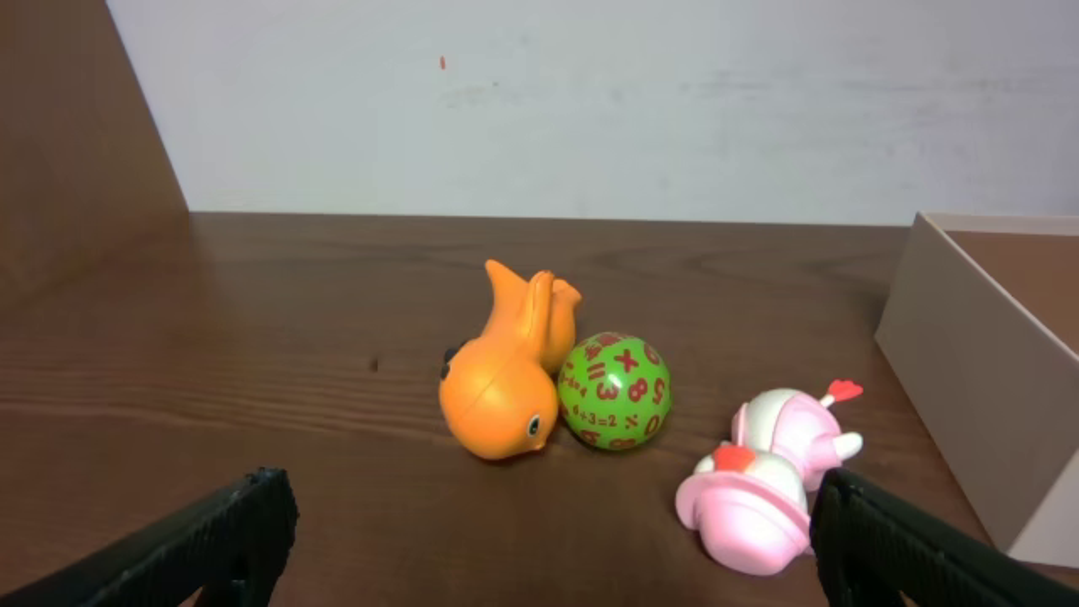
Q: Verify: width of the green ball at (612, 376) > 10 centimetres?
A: No.
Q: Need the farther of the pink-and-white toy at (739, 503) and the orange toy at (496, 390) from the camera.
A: The orange toy.
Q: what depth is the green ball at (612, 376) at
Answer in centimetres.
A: 29.6 centimetres.
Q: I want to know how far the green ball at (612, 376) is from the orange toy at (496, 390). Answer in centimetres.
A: 6.3 centimetres.
